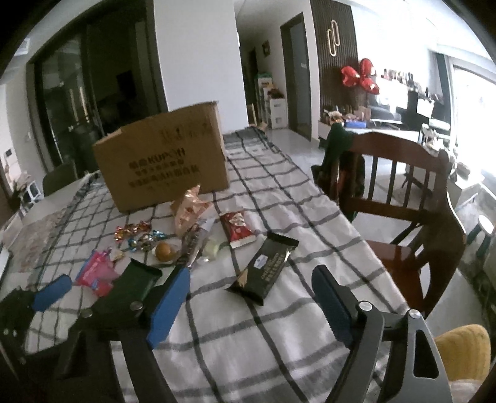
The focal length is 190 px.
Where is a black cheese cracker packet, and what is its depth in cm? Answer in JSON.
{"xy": [254, 283], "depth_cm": 18.1}
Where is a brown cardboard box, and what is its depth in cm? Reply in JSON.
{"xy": [155, 157], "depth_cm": 27.3}
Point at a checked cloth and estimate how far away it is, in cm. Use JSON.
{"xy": [228, 349], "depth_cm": 13.5}
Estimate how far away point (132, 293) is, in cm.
17.1
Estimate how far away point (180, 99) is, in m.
1.175
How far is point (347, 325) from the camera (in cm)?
6.1
